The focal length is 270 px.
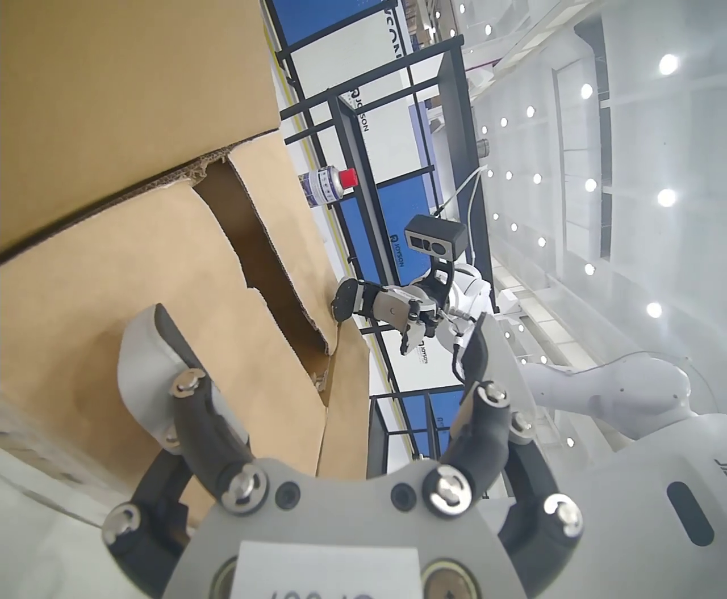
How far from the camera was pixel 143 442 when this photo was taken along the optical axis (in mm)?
102

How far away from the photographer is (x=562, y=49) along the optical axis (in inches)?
143.77

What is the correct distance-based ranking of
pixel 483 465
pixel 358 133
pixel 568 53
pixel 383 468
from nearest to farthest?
pixel 483 465, pixel 358 133, pixel 383 468, pixel 568 53

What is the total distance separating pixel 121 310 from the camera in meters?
0.100

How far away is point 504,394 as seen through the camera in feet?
0.255

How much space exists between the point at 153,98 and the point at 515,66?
6.715m

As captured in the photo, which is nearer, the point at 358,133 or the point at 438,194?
the point at 358,133

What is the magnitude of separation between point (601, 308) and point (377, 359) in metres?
4.191

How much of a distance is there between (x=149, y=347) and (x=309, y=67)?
322.3 cm

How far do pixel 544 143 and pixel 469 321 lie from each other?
5950mm

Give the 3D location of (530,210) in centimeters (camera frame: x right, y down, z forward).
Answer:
(361.3, -186.4, 523.8)

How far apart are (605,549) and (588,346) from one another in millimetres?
5847

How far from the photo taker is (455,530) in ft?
0.169

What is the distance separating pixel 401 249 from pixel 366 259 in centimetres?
40.7

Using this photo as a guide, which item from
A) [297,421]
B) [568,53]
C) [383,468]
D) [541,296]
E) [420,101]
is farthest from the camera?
[541,296]

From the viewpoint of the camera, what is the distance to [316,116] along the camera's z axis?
2631mm

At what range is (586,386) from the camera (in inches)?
17.89

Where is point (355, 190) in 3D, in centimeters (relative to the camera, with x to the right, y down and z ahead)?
(2.6, -35.4, 84.5)

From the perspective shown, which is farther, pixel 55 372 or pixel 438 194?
pixel 438 194

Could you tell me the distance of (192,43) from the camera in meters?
0.132

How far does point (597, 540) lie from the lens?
10.78 inches

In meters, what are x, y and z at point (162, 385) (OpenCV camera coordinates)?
(-0.057, 0.025, 0.081)

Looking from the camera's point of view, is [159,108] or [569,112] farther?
[569,112]
